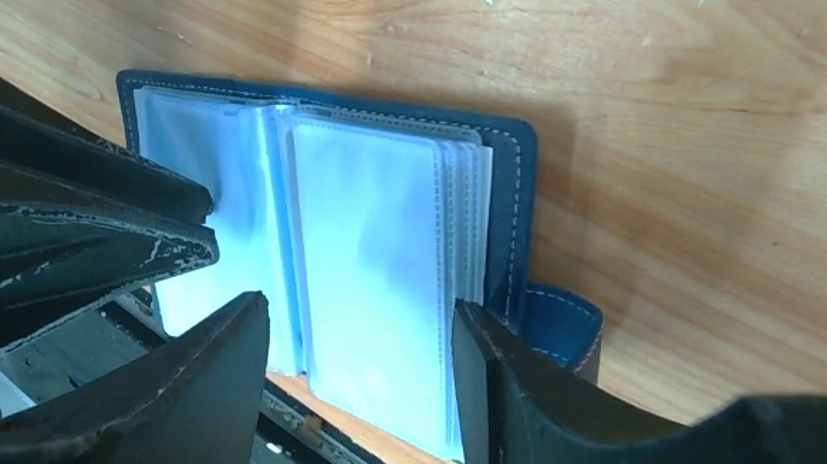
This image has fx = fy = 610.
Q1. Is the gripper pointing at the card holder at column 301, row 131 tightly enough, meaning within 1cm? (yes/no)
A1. no

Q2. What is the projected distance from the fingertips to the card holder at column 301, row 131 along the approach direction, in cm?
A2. about 4.8cm

